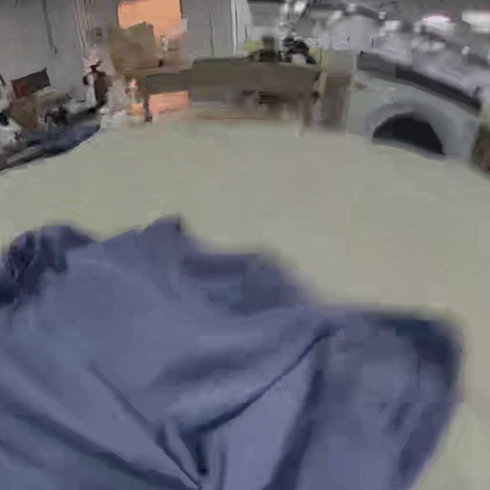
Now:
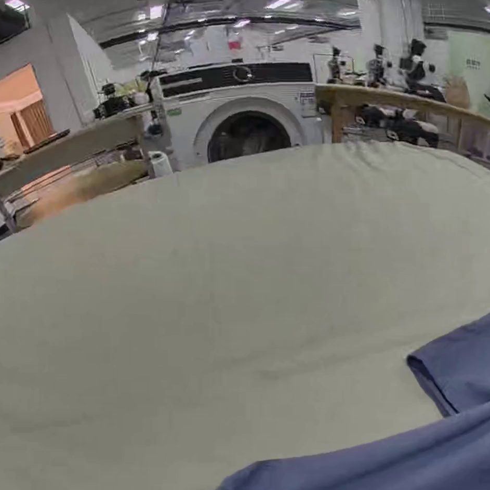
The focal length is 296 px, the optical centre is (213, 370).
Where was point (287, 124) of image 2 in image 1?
[445, 141]
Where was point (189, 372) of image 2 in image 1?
[465, 274]
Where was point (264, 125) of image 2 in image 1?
[424, 132]
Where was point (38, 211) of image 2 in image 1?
[174, 119]
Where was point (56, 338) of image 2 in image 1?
[338, 204]
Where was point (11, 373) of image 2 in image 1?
[293, 209]
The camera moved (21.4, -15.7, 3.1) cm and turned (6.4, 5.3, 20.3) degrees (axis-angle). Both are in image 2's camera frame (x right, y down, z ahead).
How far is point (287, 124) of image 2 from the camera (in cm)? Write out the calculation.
Same point in image 1: (445, 141)
Lens distortion: too large to triangulate
Depth: about 86.5 cm
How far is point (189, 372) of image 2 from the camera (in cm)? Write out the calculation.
Same point in image 1: (465, 274)
Lens distortion: too large to triangulate
Depth: about 22.9 cm
